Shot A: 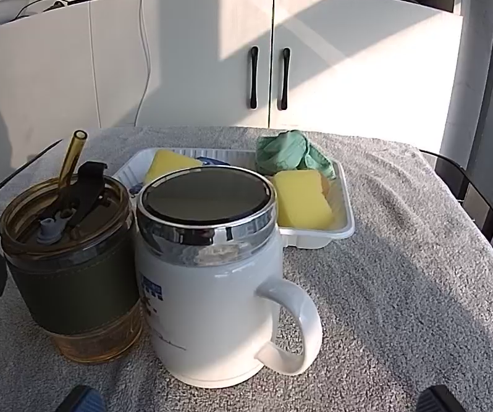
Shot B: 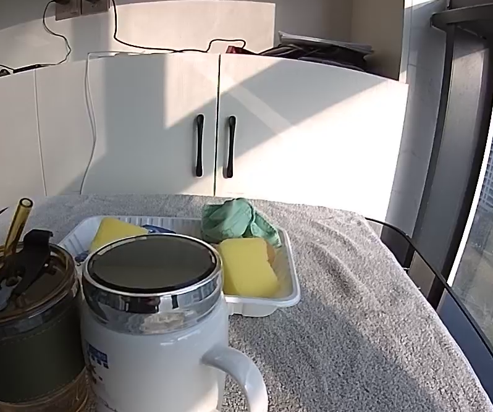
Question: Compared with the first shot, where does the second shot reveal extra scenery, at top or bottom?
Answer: Top

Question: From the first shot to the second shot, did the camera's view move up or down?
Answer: Up

